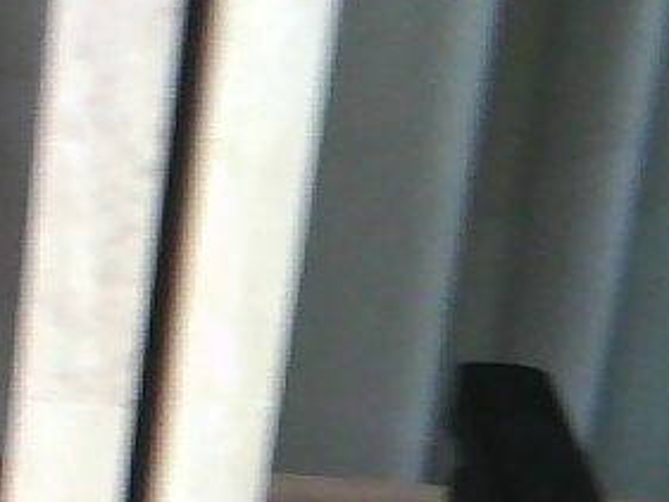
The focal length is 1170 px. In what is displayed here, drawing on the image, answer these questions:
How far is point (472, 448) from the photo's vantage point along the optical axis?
1.235ft

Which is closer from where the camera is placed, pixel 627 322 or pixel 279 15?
pixel 279 15

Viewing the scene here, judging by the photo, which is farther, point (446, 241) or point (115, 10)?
point (446, 241)

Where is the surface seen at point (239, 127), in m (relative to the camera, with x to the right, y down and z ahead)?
(-0.014, -0.018, 0.170)

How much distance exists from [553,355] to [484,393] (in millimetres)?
233

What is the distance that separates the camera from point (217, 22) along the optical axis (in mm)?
165

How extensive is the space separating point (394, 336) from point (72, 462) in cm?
42.6

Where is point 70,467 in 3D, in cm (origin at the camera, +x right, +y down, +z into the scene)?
(-4.0, 3.3, 17.3)

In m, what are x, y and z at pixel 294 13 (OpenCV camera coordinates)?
(-0.006, -0.034, 0.169)

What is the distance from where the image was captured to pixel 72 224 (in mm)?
164

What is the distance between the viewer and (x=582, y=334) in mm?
606

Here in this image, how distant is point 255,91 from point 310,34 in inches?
0.46

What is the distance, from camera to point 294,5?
0.169 meters

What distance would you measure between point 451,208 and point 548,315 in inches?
3.12

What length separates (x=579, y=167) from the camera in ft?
1.914

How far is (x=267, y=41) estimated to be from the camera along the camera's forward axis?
0.168 m

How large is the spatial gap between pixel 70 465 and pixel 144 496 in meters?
0.014

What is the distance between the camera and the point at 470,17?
1.826 feet

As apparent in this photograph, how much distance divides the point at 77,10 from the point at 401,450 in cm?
45.6

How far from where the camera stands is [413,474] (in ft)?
1.913

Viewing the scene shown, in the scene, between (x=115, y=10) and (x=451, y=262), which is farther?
(x=451, y=262)
